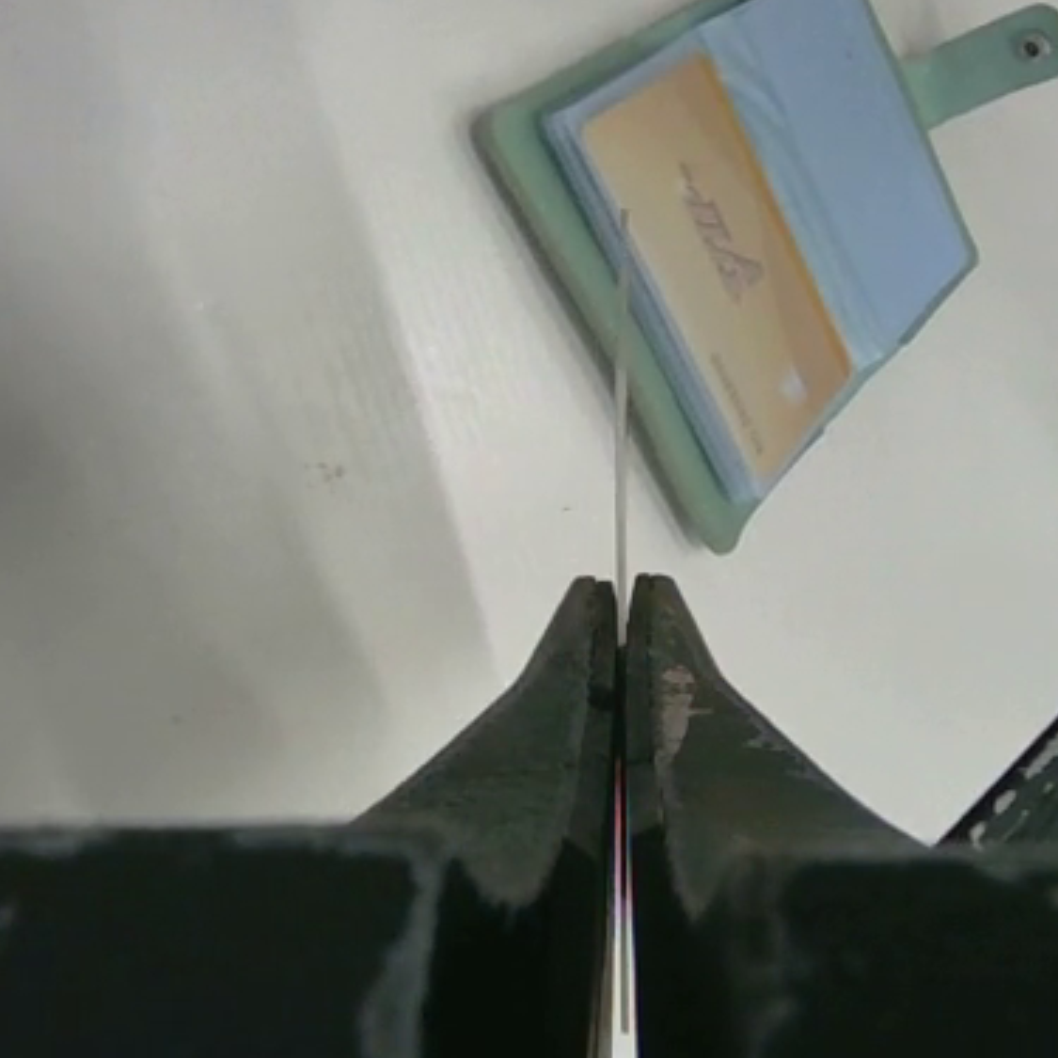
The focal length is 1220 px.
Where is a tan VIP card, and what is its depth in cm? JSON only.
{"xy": [667, 145], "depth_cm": 26.2}
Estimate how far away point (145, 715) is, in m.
0.18
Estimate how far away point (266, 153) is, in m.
0.21
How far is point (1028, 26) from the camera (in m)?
0.34
